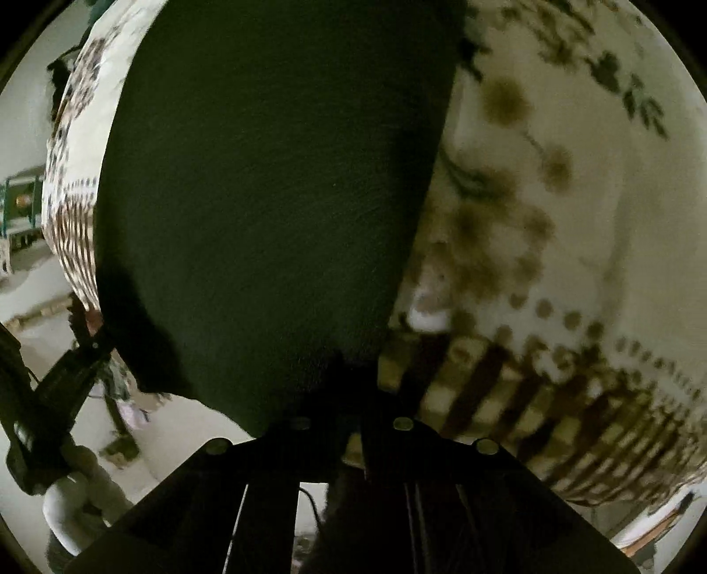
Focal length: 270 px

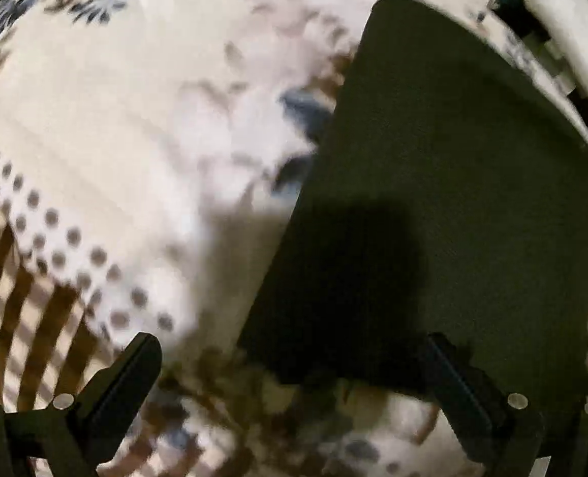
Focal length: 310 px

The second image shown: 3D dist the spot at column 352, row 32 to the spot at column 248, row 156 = 136 mm
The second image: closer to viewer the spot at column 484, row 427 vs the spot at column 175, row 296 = the spot at column 484, row 427
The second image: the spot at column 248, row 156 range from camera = 165 mm
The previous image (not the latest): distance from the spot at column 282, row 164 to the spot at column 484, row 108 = 71 mm
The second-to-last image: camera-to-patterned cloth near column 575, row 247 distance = 64 mm
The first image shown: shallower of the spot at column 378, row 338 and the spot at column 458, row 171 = the spot at column 458, row 171
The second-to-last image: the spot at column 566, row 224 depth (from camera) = 64 mm
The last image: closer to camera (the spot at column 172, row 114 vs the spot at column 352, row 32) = the spot at column 172, row 114
